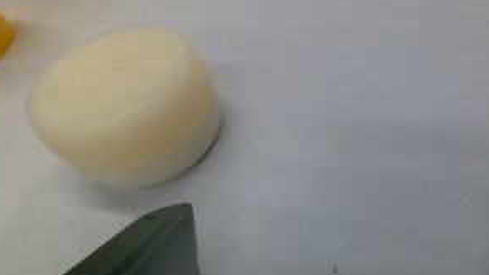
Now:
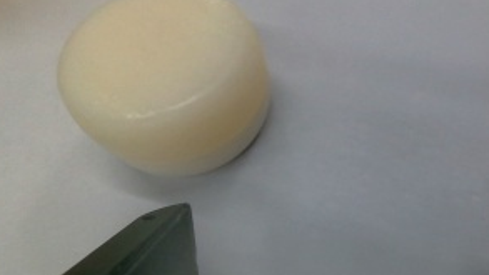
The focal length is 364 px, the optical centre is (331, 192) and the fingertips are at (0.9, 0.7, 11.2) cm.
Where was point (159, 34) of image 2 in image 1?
[116, 62]
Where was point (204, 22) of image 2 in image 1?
[154, 49]
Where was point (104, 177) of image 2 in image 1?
[71, 197]
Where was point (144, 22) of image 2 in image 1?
[104, 55]
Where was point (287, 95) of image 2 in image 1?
[237, 114]
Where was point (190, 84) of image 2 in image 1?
[138, 95]
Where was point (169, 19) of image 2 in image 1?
[125, 50]
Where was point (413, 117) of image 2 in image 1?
[353, 121]
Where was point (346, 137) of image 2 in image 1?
[291, 143]
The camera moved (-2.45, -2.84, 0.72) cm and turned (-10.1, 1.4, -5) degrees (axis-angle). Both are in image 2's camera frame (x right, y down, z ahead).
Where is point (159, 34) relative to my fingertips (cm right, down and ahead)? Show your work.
Same point in image 1: (116, 62)
Lens distortion: small
Without the rotation = (116, 62) rotated by (10.1, -1.4, 5) degrees = (100, -40)
Disparity in y = -40 − 34 = -74 px
Pixels from centre = -40 − 192 = -232 px
Depth = (focal length × move down − pixels from centre × move ahead) / disparity = (364 × (-2.84) − (-232) × 0.72) / (-74) = (-1033.76 − (-167.04)) / (-74) = -866.72 / (-74) = 11.7 cm
Right of the camera = (x − centre x) × depth / focal length = (159 − 331) × 11.7 / 364 = -5.5 cm
Down from the camera = (y − centre y) × depth / focal length = (34 − 192) × 11.7 / 364 = -5.1 cm
Offset = (right, down, depth) − fingertips = (-5.5, -5.1, 11.7) − (0.9, 0.7, 11.2) = (-6.4, -5.8, 0.5) cm
If I closed now, would that point be between the fingertips? no
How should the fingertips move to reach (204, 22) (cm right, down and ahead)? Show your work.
Same point in image 1: (154, 49)
Lens distortion: small
Without the rotation = (154, 49) rotated by (10.1, -1.4, 5) degrees = (143, -52)
Disparity in y = -52 − 22 = -74 px
Pixels from centre = -52 − 192 = -244 px
Depth = (focal length × move down − pixels from centre × move ahead) / disparity = (364 × (-2.84) − (-244) × 0.72) / (-74) = (-1033.76 − (-175.68)) / (-74) = -858.08 / (-74) = 11.6 cm
Right of the camera = (x − centre x) × depth / focal length = (204 − 331) × 11.6 / 364 = -4.0 cm
Down from the camera = (y − centre y) × depth / focal length = (22 − 192) × 11.6 / 364 = -5.4 cm
Offset = (right, down, depth) − fingertips = (-4.0, -5.4, 11.6) − (0.9, 0.7, 11.2) = (-4.9, -6.1, 0.4) cm
If I closed now, would that point be between the fingertips? no
